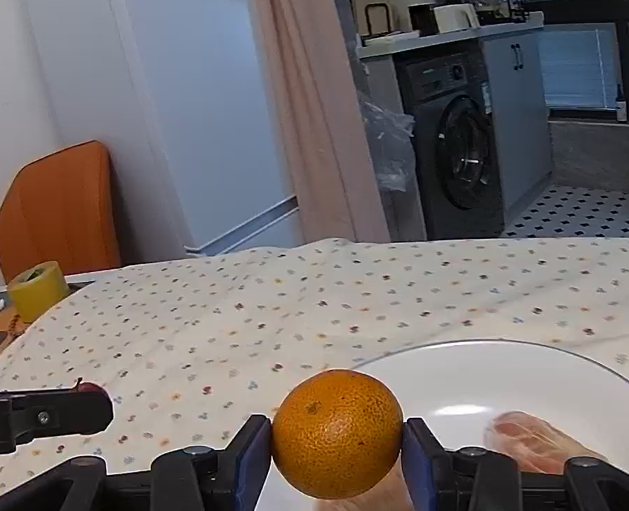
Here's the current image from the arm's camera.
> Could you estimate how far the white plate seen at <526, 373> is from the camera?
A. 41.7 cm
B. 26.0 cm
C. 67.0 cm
B
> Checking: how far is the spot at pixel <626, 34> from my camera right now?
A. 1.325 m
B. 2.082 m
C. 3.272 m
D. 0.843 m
B
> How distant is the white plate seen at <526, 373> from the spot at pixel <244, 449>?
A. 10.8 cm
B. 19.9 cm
B
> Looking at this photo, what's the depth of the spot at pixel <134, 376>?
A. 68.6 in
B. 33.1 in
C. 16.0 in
C
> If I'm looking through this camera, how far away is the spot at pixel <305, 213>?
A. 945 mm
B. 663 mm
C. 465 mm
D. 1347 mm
D
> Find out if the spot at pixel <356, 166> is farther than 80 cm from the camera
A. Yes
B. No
A
